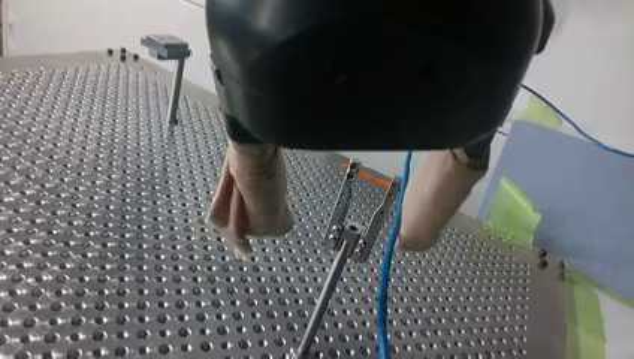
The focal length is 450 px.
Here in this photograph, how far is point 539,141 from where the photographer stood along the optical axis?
3.118 ft

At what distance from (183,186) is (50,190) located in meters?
0.126

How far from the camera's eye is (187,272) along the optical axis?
389mm

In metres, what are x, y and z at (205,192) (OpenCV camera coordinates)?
(-0.130, -0.002, 0.506)

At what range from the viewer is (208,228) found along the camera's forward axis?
0.450m

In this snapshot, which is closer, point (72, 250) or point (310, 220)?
point (72, 250)

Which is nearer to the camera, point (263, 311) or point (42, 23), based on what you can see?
point (263, 311)

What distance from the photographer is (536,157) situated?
89.8cm

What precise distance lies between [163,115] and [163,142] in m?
0.082

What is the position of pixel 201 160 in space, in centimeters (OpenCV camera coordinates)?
(-15.0, -4.1, 56.3)

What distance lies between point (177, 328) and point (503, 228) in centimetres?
49.2

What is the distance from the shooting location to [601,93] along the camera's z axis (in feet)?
3.126

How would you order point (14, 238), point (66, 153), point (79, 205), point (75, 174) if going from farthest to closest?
point (66, 153) > point (75, 174) > point (79, 205) > point (14, 238)

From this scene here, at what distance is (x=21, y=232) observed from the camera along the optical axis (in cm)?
37.1

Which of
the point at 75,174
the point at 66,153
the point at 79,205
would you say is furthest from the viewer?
the point at 66,153

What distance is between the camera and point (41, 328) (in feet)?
0.997

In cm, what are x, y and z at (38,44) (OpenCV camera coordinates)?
(-95.9, -50.5, 153.5)

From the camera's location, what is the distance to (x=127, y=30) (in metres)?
1.354

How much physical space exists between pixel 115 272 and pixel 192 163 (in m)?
0.211

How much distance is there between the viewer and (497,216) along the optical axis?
0.676 metres

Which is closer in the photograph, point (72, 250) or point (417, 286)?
point (72, 250)

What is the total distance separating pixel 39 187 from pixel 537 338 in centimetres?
50.4

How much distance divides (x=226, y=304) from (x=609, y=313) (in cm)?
46.2
